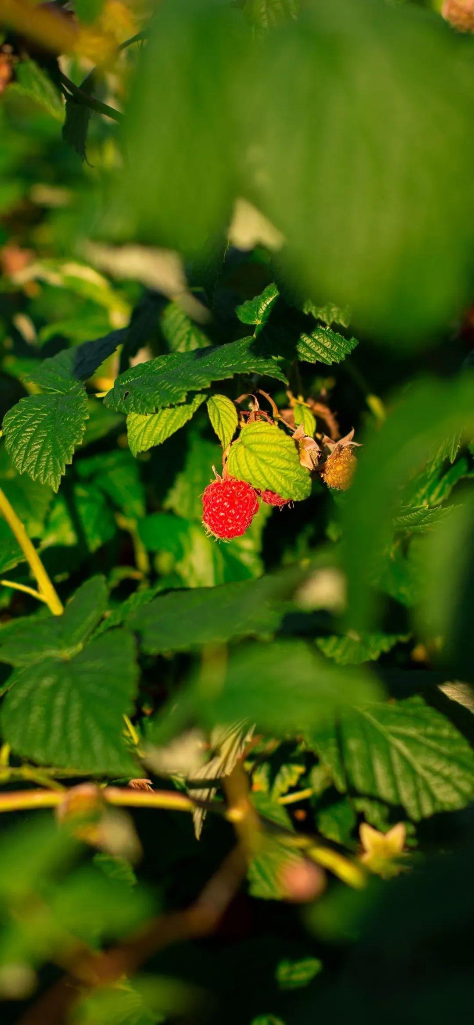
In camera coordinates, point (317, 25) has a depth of 17.5cm.
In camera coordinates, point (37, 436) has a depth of 32.2cm.
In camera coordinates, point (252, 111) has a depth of 17.5cm.
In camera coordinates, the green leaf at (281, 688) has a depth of 24.5cm.
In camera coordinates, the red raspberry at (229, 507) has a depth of 34.4cm.
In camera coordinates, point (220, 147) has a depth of 17.5cm.
